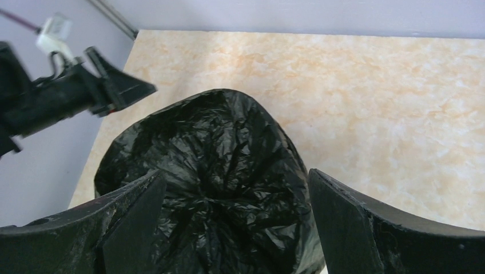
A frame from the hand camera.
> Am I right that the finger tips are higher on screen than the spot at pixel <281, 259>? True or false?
true
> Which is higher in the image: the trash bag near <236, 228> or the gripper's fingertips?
the gripper's fingertips
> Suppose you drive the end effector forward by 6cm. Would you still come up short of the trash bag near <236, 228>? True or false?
false
